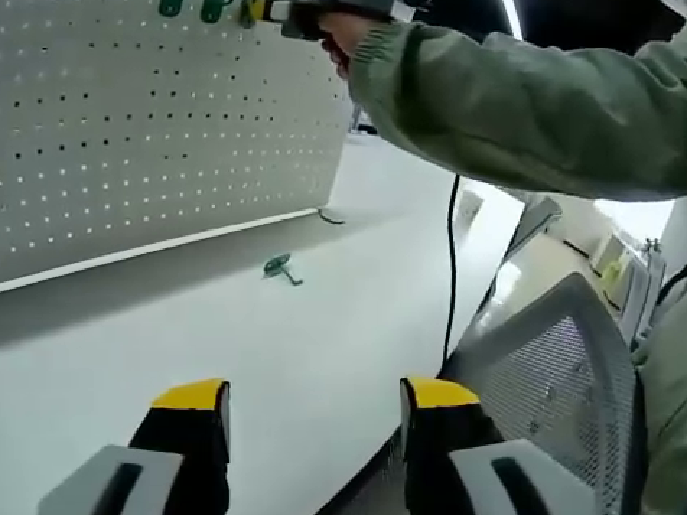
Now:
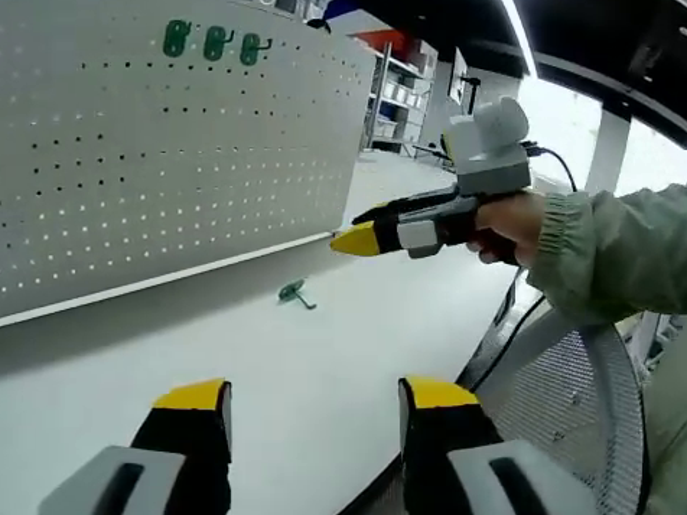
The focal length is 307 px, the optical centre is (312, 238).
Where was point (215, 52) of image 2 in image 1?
[213, 15]
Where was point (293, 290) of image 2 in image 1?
[279, 264]
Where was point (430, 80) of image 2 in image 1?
hidden
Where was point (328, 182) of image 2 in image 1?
[318, 156]
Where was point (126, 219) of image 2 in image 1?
[108, 185]
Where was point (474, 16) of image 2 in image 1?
[470, 7]
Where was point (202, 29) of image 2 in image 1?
out of view
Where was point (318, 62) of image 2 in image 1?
hidden
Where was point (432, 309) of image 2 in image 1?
[420, 290]
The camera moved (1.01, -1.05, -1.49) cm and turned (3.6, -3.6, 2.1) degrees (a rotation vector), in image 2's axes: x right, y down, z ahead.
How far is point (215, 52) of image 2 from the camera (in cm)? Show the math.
Same point in image 1: (213, 15)
Lens distortion: too large to triangulate
Depth by eye: about 29.9 cm
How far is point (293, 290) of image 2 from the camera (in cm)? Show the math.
Same point in image 1: (279, 264)
Lens distortion: small
Without the rotation = (279, 264) rotated by (-3.6, 3.6, -2.1) degrees = (300, 284)
Parallax in x = 300 - 293 = 7 px, too small to triangulate
Depth by eye: about 41.3 cm
